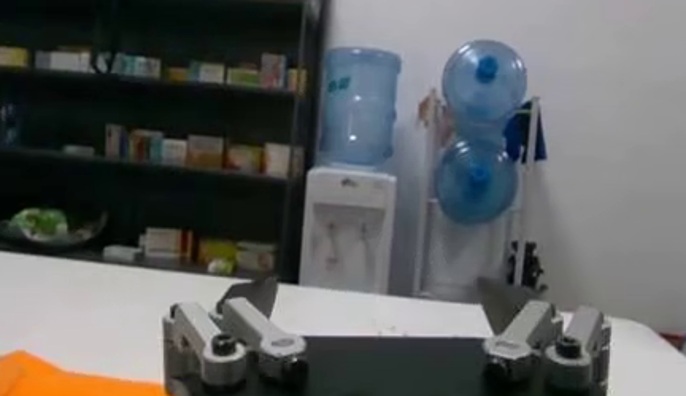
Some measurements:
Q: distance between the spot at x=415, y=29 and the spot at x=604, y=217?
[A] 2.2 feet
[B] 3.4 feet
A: B
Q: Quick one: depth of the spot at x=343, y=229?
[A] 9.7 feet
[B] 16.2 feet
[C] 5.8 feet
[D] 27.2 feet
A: C
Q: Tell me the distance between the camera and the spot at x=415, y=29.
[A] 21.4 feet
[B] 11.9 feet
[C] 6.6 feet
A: C
